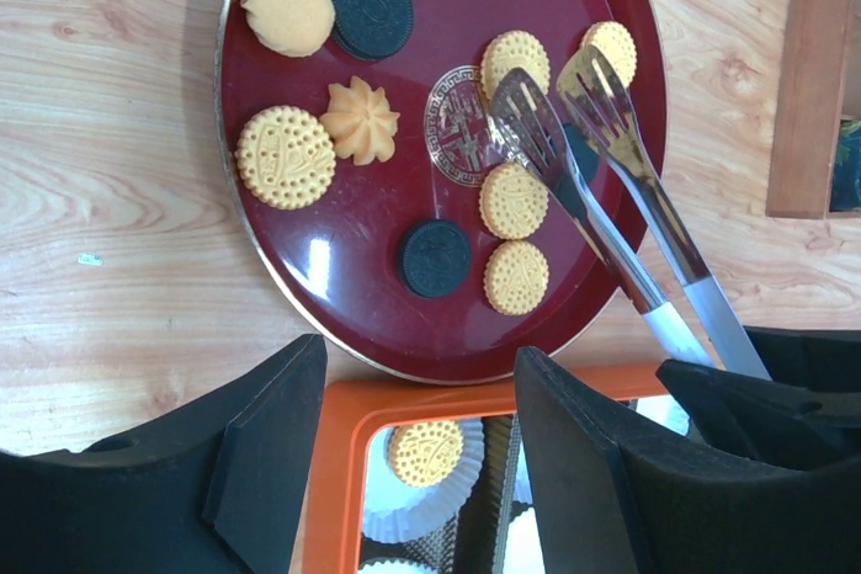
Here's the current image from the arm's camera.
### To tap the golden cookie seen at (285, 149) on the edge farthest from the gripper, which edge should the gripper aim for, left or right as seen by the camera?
left

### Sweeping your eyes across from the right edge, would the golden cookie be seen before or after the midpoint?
after

